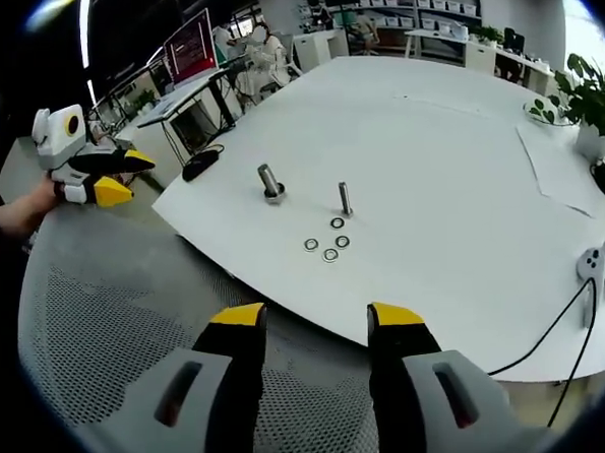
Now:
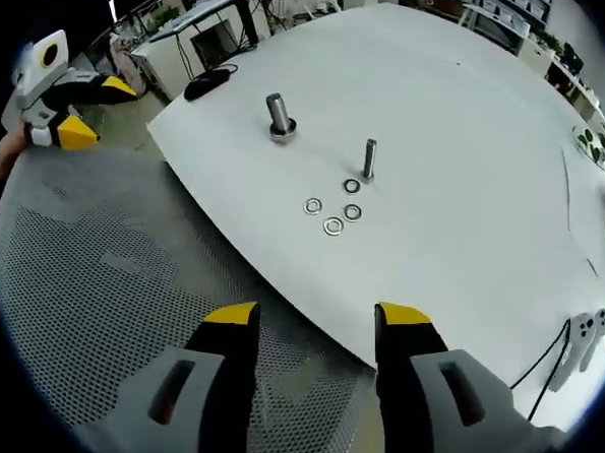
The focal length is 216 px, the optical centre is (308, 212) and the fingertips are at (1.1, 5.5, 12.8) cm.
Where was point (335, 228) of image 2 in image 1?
[331, 257]
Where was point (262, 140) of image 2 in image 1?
[258, 203]
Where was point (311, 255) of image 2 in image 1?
[317, 281]
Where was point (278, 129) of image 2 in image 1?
[270, 193]
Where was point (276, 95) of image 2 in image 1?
[264, 166]
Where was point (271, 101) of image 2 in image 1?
[262, 171]
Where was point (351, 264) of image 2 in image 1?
[350, 280]
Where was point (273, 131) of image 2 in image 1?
[266, 195]
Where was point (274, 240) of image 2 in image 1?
[285, 276]
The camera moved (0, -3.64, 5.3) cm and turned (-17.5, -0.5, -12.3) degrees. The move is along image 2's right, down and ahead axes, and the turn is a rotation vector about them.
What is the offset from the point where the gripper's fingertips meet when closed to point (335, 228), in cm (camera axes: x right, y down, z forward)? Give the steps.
Match in image 1: (331, 257)
Lens distortion: small
Corrected for the turn = (331, 257) rotated by (17.5, 0.5, 12.3) degrees = (330, 195)
Shift in y = 195 - 228 = -33 px
Pixels from centre = 195 - 212 = -17 px
Depth = (focal length * move down - pixels from centre * move ahead) / shift = (216 * (-3.64) - (-17) * 5.3) / (-33) = (-786.24 - (-90.1)) / (-33) = -696.14 / (-33) = 21.1 cm
Right of the camera: about 2.7 cm
Down from the camera: about 1.7 cm
From the fingertips = (right, down, depth) - fingertips = (2.7, 1.7, 21.1) - (1.1, 5.5, 12.8) = (1.6, -3.8, 8.3) cm
Between the fingers? no
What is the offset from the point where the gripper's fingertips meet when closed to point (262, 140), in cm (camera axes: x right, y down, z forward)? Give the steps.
Match in image 1: (258, 203)
Lens distortion: too large to triangulate
Depth by eye: about 27.9 cm
Right of the camera: about -6.2 cm
Down from the camera: about -9.8 cm
From the fingertips = (right, down, depth) - fingertips = (-6.2, -9.8, 27.9) - (1.1, 5.5, 12.8) = (-7.3, -15.3, 15.1) cm
Between the fingers? no
